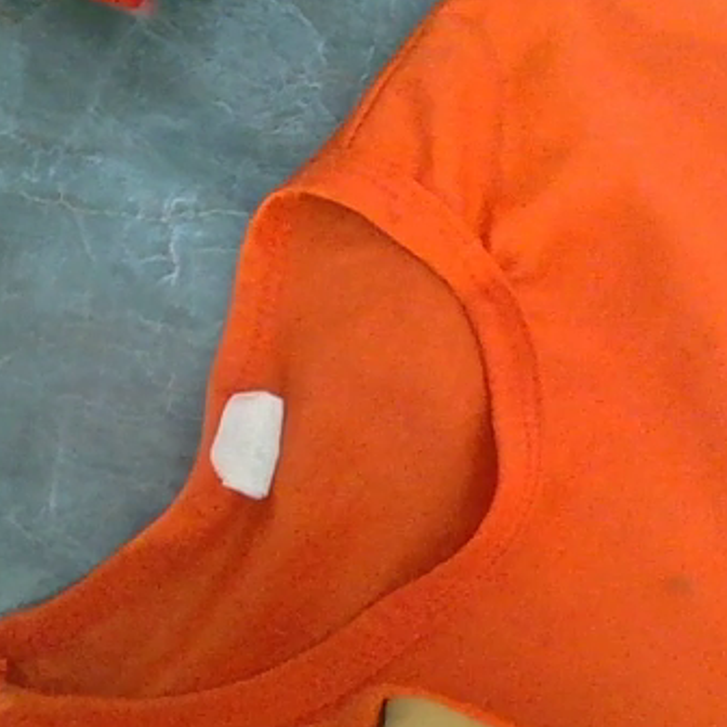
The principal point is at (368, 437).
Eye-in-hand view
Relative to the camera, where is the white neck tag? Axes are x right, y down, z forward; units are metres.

(-0.031, 0.001, 0.212)

